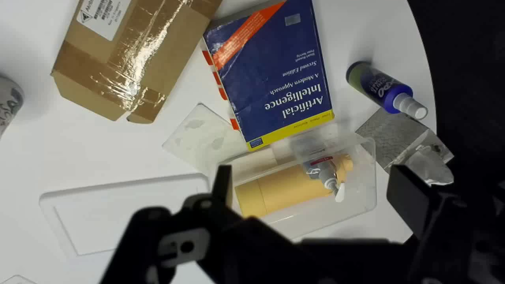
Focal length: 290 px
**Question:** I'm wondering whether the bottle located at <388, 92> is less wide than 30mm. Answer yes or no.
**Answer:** No

